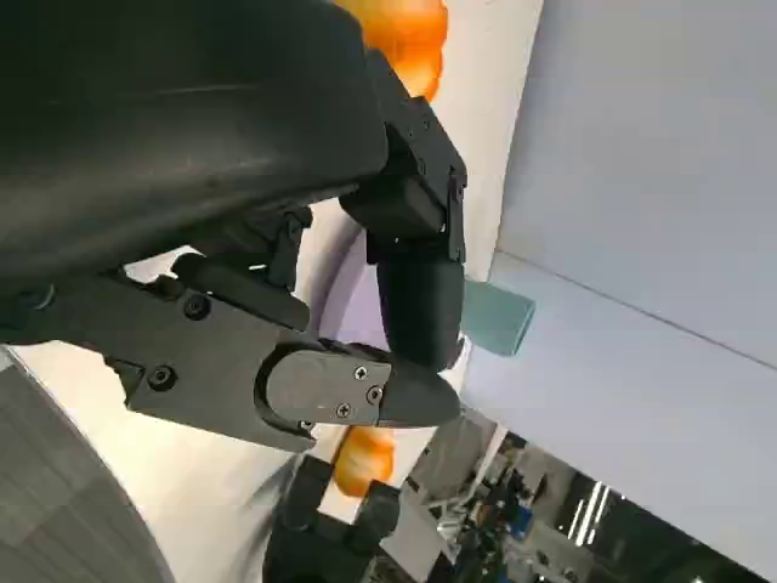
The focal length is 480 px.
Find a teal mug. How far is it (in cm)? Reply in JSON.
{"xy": [499, 320], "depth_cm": 57.3}
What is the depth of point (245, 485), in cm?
34.6
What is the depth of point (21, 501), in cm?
103.4
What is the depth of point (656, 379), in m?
0.649
